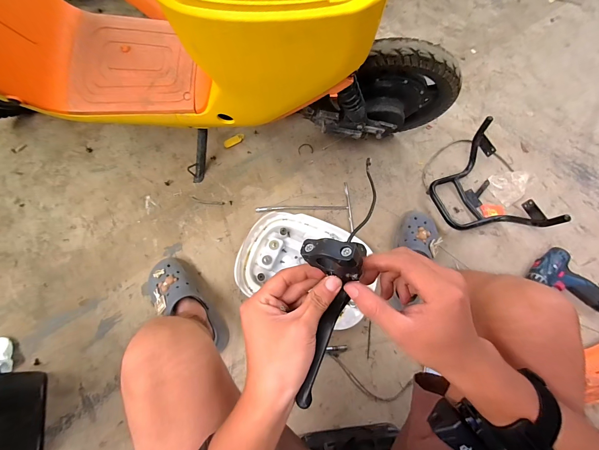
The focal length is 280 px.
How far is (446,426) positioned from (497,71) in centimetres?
128.2

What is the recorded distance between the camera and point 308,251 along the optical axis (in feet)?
0.81

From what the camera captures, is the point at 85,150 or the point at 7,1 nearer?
the point at 7,1

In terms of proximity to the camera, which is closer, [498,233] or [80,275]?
[80,275]

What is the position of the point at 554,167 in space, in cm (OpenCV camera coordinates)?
(82.9, -18.6, 89.9)

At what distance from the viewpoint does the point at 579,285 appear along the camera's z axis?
70.4 centimetres

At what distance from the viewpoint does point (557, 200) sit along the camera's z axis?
33.77 inches

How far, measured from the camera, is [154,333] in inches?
11.35

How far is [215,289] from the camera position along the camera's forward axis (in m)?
0.74

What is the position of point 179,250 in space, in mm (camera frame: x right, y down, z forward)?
(-334, 70, 770)

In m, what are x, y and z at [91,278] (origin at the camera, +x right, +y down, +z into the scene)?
(-0.541, 0.139, 0.720)

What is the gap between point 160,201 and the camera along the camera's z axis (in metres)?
0.82

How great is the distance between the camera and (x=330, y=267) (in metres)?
0.25

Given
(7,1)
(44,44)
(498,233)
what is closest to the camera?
(7,1)

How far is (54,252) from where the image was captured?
744 millimetres

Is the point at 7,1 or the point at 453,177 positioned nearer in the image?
the point at 7,1

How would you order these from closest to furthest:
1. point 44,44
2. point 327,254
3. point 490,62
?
point 327,254
point 44,44
point 490,62

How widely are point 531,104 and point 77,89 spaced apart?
142.6cm

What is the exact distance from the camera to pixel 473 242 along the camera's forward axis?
0.79 m

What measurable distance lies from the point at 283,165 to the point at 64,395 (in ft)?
2.60

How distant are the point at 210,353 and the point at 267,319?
105 millimetres

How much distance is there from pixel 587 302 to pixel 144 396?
3.288 feet

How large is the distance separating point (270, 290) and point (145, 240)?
660 millimetres
